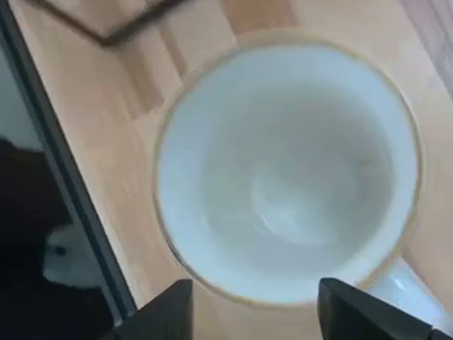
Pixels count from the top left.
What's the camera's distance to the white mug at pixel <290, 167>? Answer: 25.6 centimetres from the camera.
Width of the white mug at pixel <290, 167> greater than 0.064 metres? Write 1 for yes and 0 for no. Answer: 1
